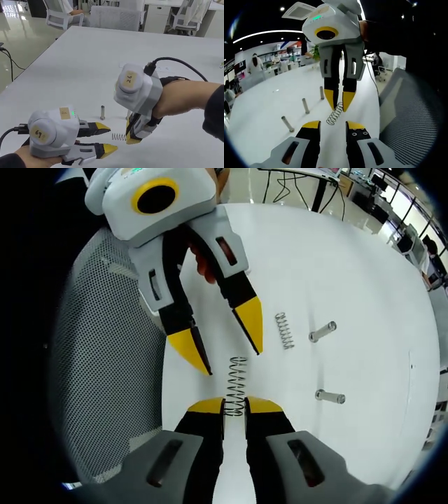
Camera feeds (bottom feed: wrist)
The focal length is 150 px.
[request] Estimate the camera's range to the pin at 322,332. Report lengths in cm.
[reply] 16.4 cm
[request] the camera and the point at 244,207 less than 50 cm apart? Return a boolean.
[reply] true
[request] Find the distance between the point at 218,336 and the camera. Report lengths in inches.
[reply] 8.3 in
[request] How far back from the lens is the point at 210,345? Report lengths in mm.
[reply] 209 mm
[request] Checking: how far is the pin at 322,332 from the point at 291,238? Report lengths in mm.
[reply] 228 mm
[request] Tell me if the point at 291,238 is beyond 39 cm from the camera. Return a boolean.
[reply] false
